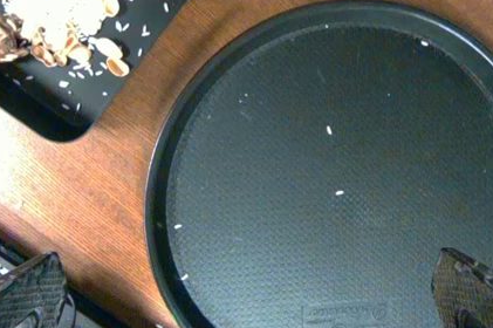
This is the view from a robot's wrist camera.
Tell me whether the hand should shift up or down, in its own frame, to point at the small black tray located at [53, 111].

Down

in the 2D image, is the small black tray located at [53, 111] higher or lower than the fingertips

Higher

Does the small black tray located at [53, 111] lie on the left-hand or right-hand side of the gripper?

Left

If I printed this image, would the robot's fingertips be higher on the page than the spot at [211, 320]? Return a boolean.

True

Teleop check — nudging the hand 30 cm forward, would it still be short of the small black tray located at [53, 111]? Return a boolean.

False

